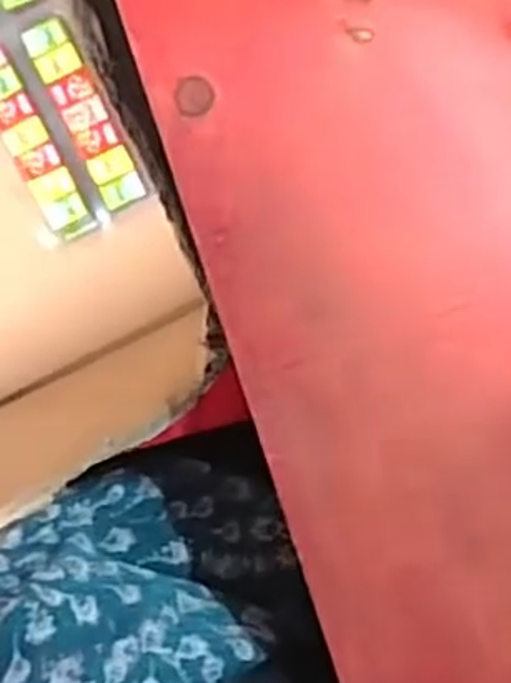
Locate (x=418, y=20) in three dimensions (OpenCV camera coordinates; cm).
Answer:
(4.9, -9.6, 28.1)

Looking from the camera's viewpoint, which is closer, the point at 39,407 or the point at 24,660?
the point at 24,660

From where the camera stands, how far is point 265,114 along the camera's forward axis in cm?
28.3

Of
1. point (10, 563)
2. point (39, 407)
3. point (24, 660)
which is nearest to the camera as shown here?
point (24, 660)

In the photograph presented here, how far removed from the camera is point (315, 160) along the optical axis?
286 mm

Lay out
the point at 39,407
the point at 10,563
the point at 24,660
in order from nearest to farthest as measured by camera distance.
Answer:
1. the point at 24,660
2. the point at 10,563
3. the point at 39,407

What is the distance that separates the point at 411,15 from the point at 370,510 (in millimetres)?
152

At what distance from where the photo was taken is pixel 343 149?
0.286 m

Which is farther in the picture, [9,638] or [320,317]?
[9,638]

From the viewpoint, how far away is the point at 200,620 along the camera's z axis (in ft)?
1.184

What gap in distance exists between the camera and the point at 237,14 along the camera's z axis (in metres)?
0.280

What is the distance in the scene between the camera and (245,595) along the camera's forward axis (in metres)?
0.394

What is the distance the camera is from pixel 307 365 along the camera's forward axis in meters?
0.293

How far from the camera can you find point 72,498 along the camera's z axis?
0.392 meters

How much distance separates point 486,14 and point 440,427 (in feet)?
0.417

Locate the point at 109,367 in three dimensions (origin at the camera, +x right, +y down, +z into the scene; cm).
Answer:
(-10.3, 1.8, 65.9)

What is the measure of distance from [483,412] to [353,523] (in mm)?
55

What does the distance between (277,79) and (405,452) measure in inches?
4.78

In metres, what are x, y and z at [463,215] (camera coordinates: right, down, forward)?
(0.065, -0.039, 0.291)

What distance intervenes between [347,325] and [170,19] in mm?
106

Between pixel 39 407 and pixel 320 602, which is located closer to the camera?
pixel 320 602

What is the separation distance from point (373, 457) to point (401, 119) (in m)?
0.105

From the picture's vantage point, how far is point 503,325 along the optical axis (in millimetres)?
296
